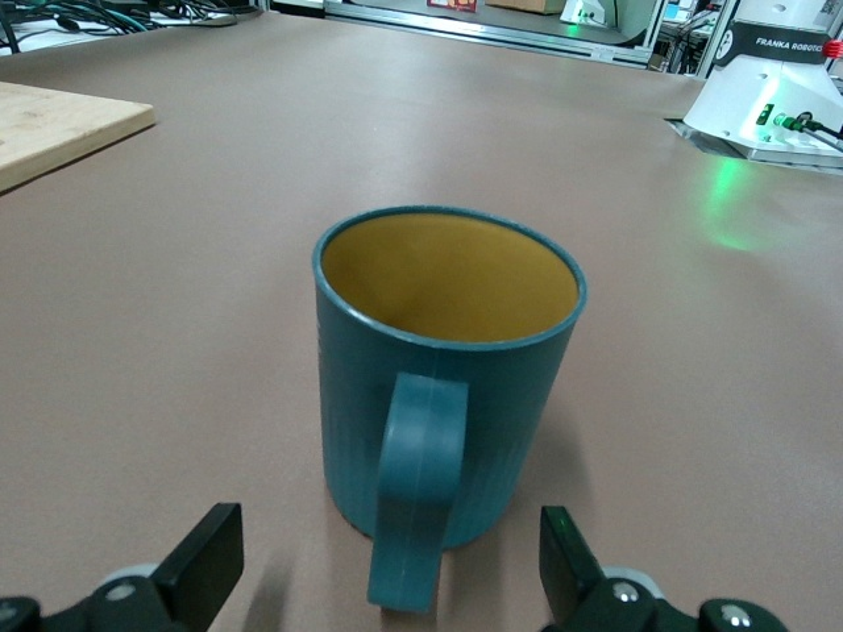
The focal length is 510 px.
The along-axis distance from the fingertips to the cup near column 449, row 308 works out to 3.9 cm.
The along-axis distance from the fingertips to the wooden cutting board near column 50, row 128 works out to 26.9 cm.
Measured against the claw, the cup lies right.
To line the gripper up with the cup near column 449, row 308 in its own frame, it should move 2.0 cm right and 6.4 cm up.
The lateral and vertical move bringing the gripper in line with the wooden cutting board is 29.8 cm left and 19.8 cm up.
